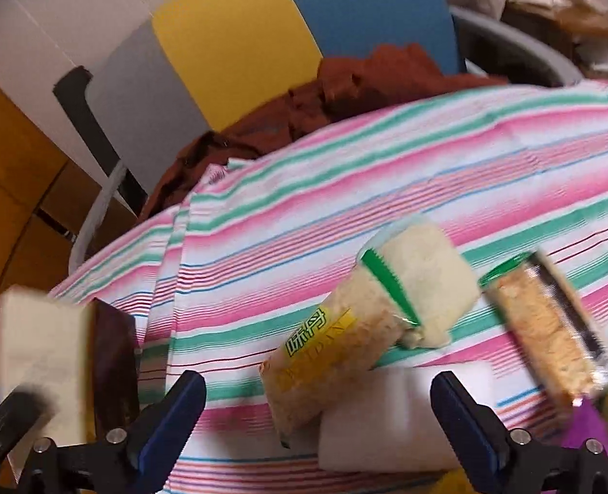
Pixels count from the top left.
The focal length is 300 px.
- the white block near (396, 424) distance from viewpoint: 12.4 centimeters
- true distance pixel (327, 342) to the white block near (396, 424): 5.6 centimeters
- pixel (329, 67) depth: 53.3 centimeters
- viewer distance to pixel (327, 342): 14.6 centimeters
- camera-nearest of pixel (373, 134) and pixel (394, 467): Pixel (394, 467)
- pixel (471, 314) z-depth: 15.7 centimeters
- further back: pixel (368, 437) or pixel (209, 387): Pixel (209, 387)
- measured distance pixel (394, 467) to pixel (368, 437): 2.2 centimeters
